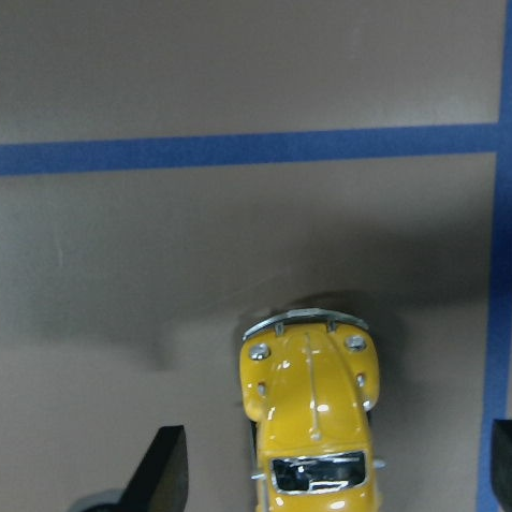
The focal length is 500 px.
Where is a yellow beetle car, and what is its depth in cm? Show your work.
Location: (308, 360)
Opposite edges: (247, 415), (368, 410)
Size in pixels = √((368 − 247)² + (415 − 410)²) = 121 px
Actual size ≈ 4.2 cm
Depth = focal length × actual size ÷ size in pixels = 500 × 4.2 ÷ 121 = 17.4 cm
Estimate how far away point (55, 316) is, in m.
0.178
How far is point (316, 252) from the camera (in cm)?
18.0
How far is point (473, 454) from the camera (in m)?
0.207
